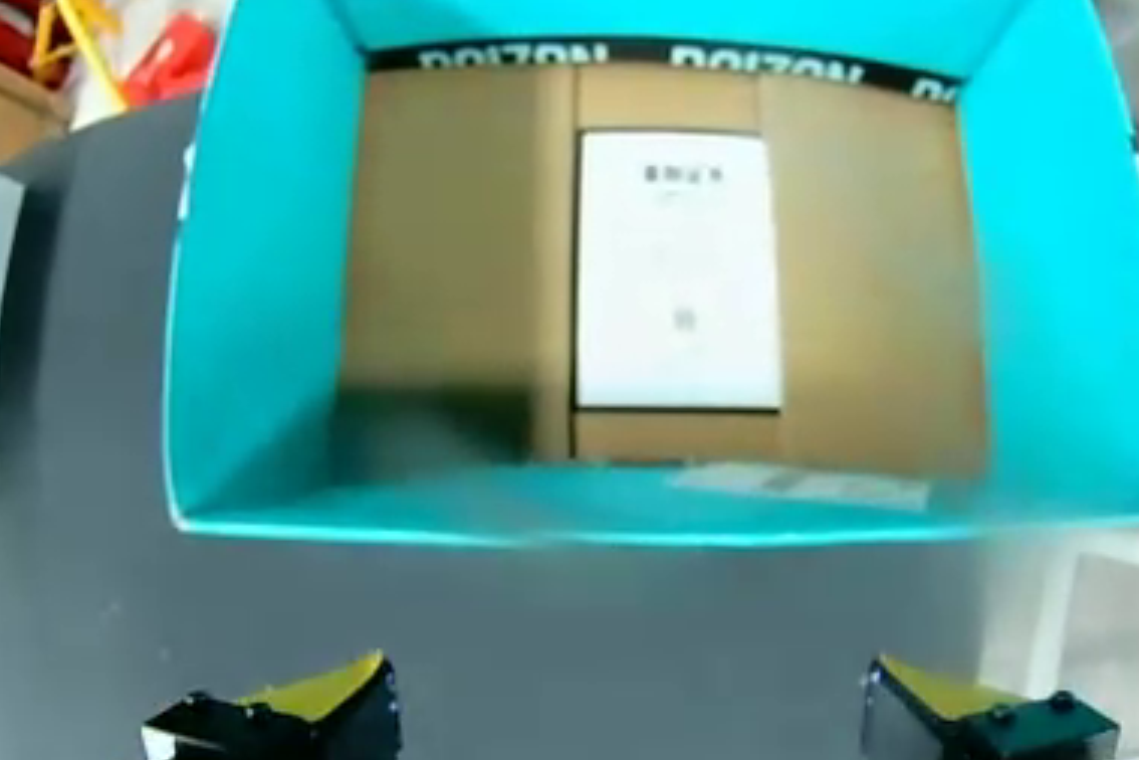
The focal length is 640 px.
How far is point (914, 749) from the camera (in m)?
0.090
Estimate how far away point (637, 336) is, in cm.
34.6
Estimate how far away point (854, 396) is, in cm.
34.7
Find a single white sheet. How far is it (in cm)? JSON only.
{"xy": [679, 269], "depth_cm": 34.5}
